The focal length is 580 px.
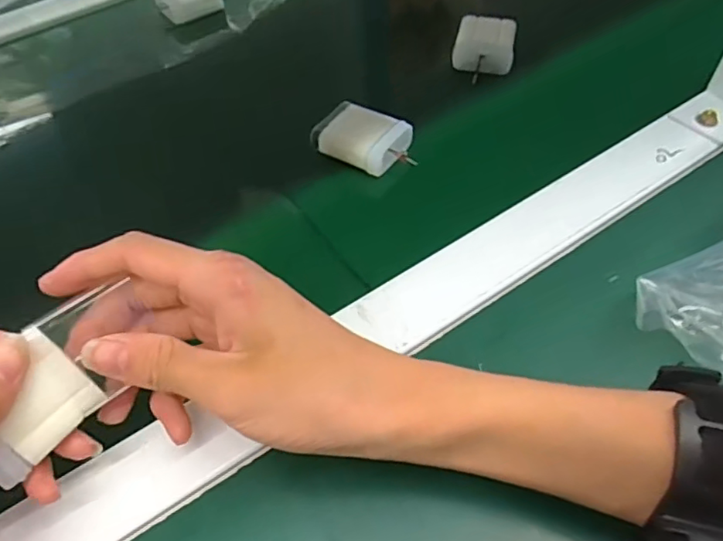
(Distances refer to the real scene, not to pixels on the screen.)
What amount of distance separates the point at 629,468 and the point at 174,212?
0.960 m

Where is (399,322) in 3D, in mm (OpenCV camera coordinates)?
(19, 27, 296)

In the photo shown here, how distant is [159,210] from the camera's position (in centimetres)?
102.9

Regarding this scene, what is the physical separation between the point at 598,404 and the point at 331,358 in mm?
99

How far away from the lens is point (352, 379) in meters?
0.213

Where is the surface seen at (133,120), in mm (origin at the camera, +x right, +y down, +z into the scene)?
(-381, -251, 954)

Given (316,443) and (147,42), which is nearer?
(316,443)

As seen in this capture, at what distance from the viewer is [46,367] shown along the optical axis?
213mm

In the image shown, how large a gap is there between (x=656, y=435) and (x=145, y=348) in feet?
0.616

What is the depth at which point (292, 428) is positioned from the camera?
0.209m

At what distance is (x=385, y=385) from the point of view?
215 mm

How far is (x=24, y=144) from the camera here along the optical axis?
879 mm

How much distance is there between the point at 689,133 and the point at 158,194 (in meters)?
0.862

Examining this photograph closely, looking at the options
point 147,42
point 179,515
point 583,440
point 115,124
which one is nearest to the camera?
point 583,440

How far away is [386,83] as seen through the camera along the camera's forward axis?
29.37 inches

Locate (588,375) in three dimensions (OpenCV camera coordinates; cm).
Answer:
(12.0, 5.6, 31.2)

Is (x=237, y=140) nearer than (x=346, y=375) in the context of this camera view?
No

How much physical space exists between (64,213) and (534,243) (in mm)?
871

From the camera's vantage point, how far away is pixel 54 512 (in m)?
0.243

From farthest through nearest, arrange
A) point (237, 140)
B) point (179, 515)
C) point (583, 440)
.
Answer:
point (237, 140) > point (179, 515) > point (583, 440)

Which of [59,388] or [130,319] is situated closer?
[59,388]

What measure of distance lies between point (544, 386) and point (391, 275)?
11.5 cm

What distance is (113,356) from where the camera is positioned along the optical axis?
0.219 meters
